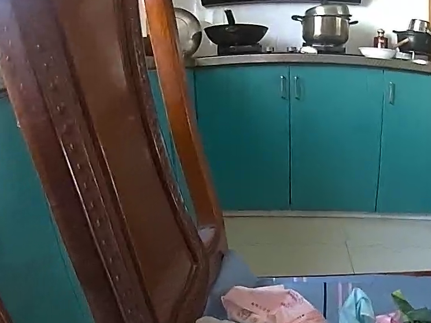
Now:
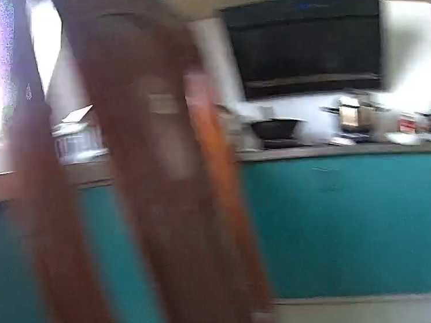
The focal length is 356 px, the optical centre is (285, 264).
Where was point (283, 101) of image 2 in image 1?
[247, 6]
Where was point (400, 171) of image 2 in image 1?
[368, 86]
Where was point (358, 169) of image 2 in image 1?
[324, 80]
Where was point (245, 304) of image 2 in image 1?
[189, 224]
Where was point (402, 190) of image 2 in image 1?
[369, 105]
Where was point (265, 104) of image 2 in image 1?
[227, 9]
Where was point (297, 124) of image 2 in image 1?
[260, 30]
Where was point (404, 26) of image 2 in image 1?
out of view
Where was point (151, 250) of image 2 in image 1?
[51, 155]
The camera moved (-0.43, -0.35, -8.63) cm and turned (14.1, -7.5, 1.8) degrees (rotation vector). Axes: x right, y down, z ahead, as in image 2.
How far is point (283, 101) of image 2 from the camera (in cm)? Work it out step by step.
Match in image 1: (247, 6)
Lens distortion: too large to triangulate
Depth by eye ≈ 200.3 cm
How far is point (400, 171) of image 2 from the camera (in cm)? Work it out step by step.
Match in image 1: (368, 86)
Lens distortion: too large to triangulate
Depth by eye ≈ 160.4 cm
